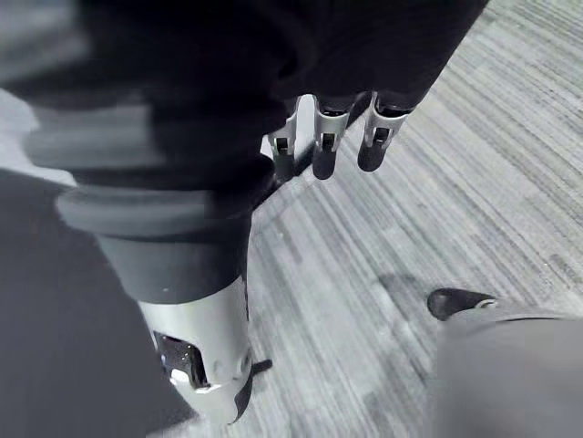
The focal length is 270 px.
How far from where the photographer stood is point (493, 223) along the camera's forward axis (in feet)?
1.620

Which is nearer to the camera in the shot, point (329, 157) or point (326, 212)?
point (329, 157)

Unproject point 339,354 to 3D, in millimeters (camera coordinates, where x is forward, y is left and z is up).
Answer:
(591, -119, -267)

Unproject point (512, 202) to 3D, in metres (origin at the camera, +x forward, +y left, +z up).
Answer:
(0.485, -0.405, 0.049)

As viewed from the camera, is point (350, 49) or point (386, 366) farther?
point (386, 366)

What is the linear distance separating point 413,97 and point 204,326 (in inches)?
3.93

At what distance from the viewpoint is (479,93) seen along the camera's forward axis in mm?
542

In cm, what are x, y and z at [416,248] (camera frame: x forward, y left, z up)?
(54.9, -26.5, -3.7)

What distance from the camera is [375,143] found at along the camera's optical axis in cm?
14.7

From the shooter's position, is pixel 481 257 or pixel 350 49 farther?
pixel 481 257

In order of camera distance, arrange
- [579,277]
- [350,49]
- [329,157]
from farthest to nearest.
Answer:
1. [579,277]
2. [329,157]
3. [350,49]

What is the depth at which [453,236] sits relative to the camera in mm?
521

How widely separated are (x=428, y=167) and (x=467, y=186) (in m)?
0.081

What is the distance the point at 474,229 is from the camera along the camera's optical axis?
1.662ft

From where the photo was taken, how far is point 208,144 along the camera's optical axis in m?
0.049

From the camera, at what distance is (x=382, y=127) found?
13.2 cm

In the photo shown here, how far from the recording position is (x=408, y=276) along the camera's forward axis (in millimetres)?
547

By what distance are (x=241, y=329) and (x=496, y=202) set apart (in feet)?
1.896

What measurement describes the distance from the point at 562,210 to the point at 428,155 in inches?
9.25

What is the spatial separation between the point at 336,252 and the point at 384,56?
23.05 inches

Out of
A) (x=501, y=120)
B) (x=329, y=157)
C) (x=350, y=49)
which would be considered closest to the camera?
(x=350, y=49)

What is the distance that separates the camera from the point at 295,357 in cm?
64.4

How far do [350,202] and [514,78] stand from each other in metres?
0.382
